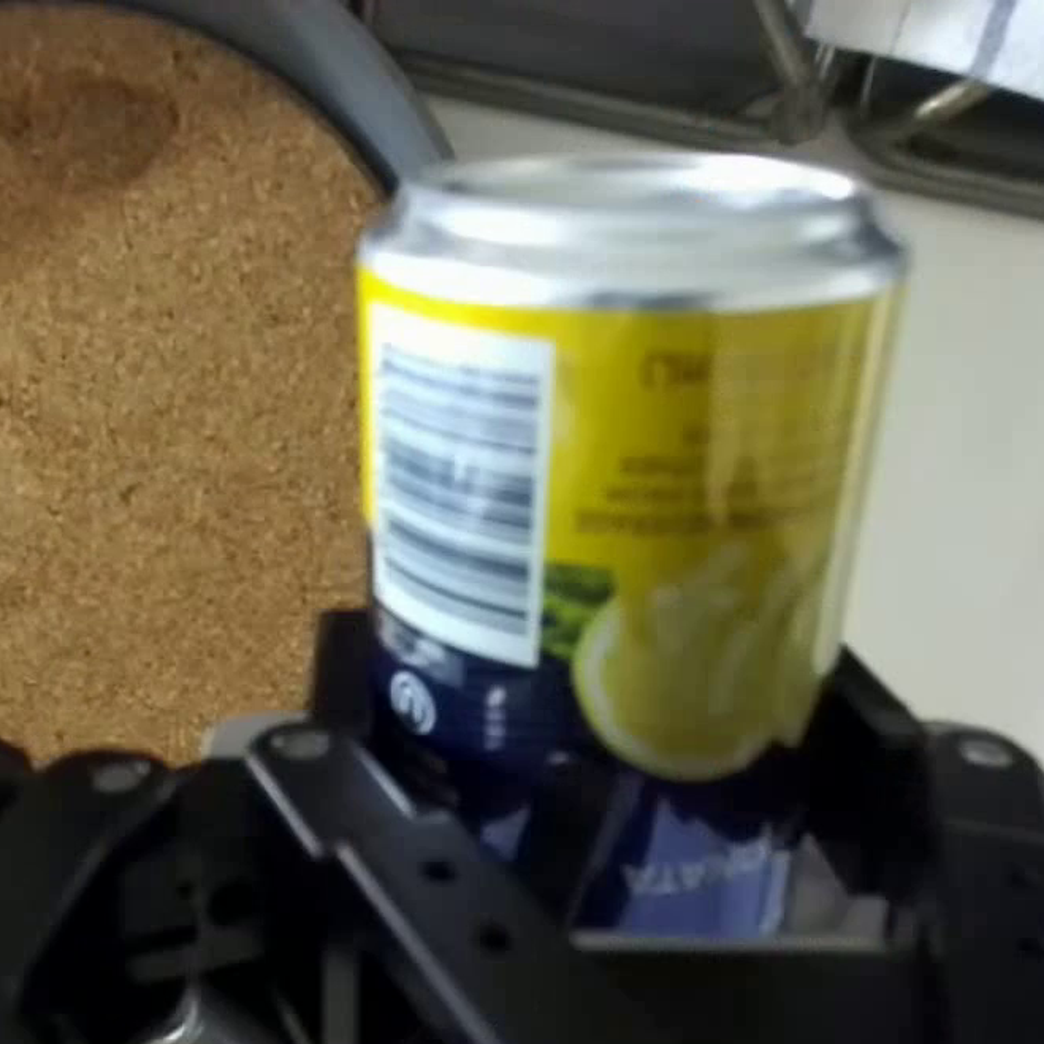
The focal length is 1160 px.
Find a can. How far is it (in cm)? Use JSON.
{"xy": [631, 303], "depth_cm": 10.2}
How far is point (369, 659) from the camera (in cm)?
14.7
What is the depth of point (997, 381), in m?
0.300
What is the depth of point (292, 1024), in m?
0.117
